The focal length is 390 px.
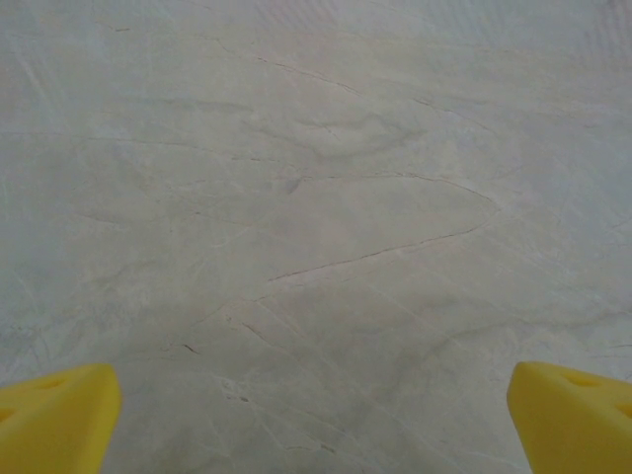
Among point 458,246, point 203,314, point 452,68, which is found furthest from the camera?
point 452,68

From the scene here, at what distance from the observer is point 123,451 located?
121mm

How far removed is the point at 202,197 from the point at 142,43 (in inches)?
5.50

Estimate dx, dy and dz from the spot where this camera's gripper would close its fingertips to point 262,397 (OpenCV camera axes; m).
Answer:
(-0.017, 0.020, 0.040)

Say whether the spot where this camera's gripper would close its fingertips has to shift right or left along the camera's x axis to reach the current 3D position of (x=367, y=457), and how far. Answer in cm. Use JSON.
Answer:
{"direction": "right", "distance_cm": 1.8}

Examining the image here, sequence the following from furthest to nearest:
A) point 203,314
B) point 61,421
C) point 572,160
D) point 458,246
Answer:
point 572,160
point 458,246
point 203,314
point 61,421

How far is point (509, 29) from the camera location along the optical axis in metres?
0.29

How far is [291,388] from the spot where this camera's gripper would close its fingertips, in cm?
4.6

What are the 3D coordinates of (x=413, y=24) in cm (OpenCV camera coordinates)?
(7.7, -16.0, 28.8)

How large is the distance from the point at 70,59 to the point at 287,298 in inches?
8.15

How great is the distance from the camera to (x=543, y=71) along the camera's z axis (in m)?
0.26

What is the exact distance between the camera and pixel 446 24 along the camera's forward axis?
0.29 metres

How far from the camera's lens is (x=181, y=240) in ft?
0.55

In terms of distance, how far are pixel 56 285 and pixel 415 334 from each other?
0.463ft

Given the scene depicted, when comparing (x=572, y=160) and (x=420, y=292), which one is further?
(x=572, y=160)

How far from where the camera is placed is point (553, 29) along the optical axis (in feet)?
0.98

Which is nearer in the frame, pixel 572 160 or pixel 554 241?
pixel 554 241

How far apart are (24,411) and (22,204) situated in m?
0.14

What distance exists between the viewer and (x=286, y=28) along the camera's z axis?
0.892 feet

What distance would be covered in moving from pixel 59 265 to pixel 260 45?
0.18 metres

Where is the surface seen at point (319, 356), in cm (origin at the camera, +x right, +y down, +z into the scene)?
(0.3, 4.3, 14.2)

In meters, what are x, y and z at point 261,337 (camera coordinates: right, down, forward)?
(-0.018, 0.037, 0.145)

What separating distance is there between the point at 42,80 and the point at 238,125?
4.70 inches

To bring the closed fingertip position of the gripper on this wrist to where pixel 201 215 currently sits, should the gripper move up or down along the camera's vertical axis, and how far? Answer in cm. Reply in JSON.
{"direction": "up", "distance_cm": 4.5}

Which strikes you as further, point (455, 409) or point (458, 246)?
point (458, 246)

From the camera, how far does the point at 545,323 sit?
0.16 meters

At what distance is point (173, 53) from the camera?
24.5 centimetres
